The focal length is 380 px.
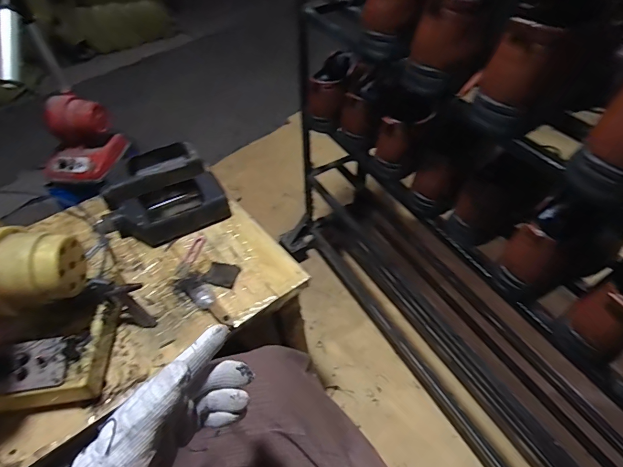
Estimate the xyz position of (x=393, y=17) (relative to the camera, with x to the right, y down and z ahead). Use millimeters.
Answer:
(135, -353, 615)

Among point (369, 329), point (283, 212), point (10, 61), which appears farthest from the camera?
point (283, 212)

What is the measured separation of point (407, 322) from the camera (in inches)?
48.34

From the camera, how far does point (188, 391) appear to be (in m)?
0.341

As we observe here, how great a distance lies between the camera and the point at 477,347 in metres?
1.098

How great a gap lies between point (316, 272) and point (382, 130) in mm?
720

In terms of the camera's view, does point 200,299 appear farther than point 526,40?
Yes

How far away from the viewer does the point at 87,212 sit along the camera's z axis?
82.8 cm

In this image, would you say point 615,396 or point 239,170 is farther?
point 239,170

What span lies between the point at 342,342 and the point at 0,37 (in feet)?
3.753

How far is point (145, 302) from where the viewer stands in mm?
675

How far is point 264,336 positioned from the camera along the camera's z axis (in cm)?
76.1

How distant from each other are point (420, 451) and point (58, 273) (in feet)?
2.975

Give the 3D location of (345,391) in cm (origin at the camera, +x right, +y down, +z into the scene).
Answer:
(9.6, 44.4, 105.6)

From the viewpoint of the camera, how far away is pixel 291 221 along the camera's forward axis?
150.2 centimetres

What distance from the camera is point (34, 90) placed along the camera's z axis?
2.066 meters

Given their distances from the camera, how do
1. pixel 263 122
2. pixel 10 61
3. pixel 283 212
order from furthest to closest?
1. pixel 263 122
2. pixel 283 212
3. pixel 10 61

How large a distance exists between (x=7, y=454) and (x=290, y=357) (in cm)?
43.1

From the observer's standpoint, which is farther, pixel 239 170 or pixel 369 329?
pixel 239 170

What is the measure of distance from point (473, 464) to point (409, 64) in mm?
916

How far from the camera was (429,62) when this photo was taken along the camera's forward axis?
21.14 inches

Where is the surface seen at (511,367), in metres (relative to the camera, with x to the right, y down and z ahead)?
(0.541, 0.363, 1.020)

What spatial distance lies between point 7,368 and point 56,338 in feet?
0.211
